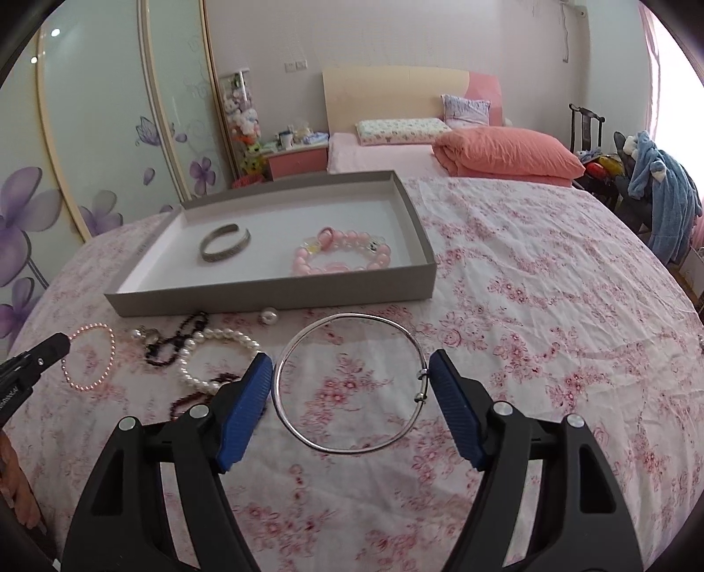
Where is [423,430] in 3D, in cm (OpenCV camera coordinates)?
(4.0, 8.2, 13.3)

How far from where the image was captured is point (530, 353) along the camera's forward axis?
6.22 inches

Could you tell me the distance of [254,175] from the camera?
1.957 metres

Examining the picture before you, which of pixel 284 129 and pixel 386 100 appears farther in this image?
pixel 284 129

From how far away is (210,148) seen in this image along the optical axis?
1.688m

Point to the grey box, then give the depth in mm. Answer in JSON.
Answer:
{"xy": [282, 295], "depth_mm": 198}

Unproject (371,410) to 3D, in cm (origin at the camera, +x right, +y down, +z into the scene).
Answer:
(1.1, 7.3, 14.7)

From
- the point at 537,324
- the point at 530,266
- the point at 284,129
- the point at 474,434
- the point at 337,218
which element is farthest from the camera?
the point at 284,129

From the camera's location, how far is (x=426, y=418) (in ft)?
0.455

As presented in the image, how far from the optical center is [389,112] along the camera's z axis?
1.822 metres

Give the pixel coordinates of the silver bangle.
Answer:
(348,383)

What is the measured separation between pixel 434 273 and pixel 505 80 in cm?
263.9

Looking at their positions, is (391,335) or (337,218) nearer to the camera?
(391,335)

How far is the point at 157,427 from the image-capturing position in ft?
0.205

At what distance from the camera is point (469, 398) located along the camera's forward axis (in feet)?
0.256

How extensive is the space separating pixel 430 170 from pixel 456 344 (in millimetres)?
1275

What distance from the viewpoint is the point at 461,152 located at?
0.991m

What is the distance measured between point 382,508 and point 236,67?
255.0 cm

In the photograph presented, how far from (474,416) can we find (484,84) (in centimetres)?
254.6
